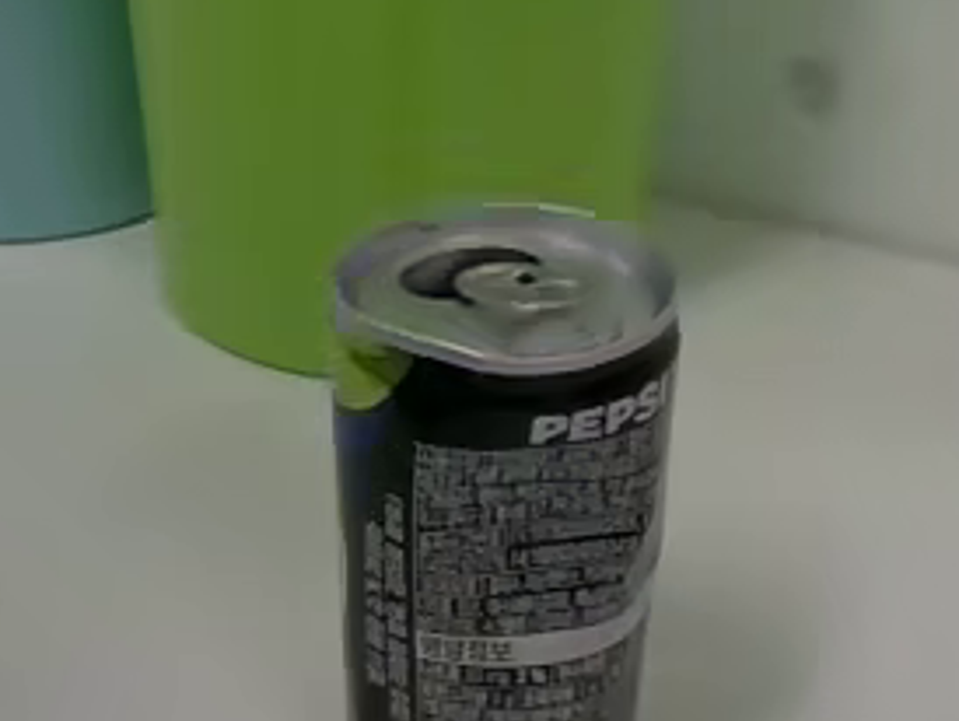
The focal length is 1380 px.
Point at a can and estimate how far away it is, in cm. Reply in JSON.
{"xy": [505, 425], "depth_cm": 19.2}
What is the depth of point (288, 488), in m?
0.343
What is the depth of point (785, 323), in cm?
40.5
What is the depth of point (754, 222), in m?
0.465
